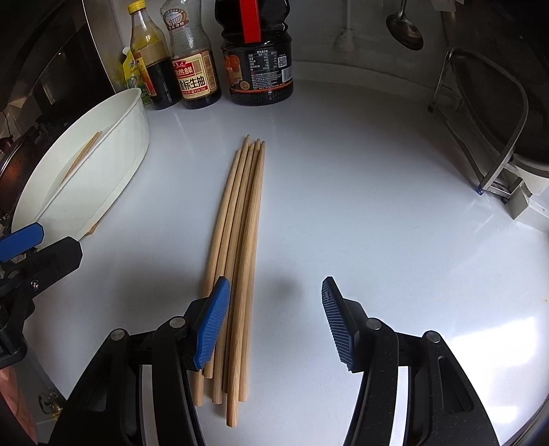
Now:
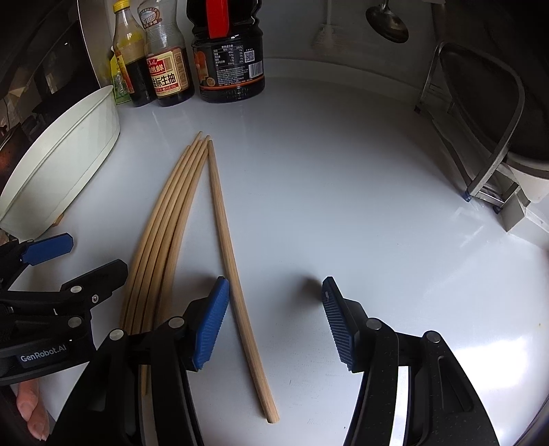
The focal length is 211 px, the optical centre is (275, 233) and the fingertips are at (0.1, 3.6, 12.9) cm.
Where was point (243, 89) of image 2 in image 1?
[275, 93]
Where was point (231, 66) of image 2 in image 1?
[265, 70]
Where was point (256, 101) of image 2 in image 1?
[289, 104]
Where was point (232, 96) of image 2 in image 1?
[265, 99]
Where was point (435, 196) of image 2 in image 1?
[447, 192]
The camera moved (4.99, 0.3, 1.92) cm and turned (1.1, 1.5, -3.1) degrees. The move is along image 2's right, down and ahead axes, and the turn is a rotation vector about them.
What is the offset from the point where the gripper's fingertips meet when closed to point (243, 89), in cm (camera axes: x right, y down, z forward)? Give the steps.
Match in image 1: (275, 93)
Lens distortion: too large to triangulate
Depth by eye ~ 24.0 cm
Right of the camera ~ -4.4 cm
Down from the camera ~ -20.0 cm
Offset = (right, down, depth) - fingertips = (-4.4, -20.0, 24.0) - (0.1, 3.6, 12.9) = (-4.5, -23.6, 11.1) cm
Between the fingers? no
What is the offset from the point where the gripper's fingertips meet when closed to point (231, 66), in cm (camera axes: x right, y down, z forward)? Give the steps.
Match in image 1: (265, 70)
Lens distortion: too large to triangulate
Depth by eye ~ 20.4 cm
Right of the camera ~ -5.7 cm
Down from the camera ~ -21.6 cm
Offset = (right, down, depth) - fingertips = (-5.7, -21.6, 20.4) - (0.1, 3.6, 12.9) = (-5.8, -25.2, 7.5) cm
Between the fingers? no
